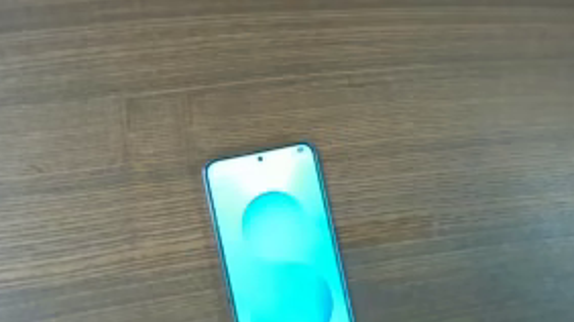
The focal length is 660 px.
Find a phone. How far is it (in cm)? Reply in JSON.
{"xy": [269, 202], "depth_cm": 39.9}
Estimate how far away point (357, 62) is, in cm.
43.8
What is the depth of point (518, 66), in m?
0.48
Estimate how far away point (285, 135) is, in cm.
41.6
